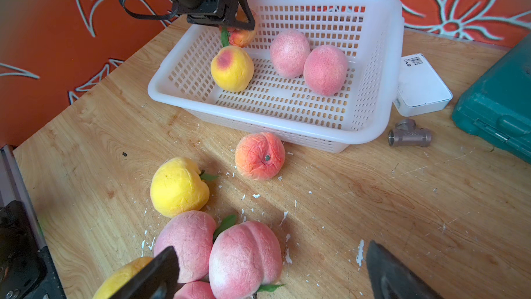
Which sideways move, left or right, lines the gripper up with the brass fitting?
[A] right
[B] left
A
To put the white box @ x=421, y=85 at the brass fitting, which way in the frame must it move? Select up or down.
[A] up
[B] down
B
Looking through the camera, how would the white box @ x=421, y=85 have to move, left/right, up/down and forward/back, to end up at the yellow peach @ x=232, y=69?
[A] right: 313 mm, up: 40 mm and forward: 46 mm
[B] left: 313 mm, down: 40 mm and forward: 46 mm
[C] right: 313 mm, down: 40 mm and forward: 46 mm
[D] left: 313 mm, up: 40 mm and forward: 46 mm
D
